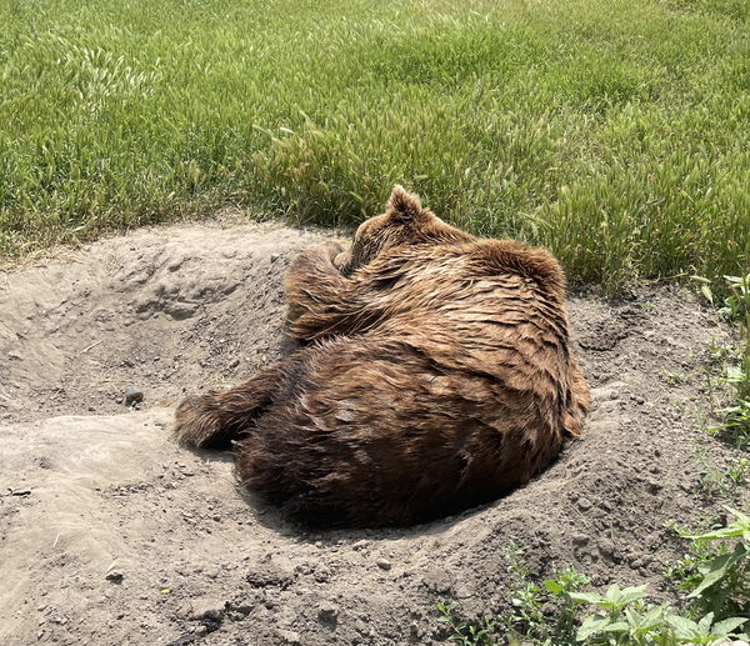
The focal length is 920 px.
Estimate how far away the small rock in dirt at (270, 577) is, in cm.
341.8
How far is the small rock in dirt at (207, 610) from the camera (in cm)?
323.4
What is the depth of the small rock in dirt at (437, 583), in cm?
329.5
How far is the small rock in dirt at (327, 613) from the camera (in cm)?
319.4
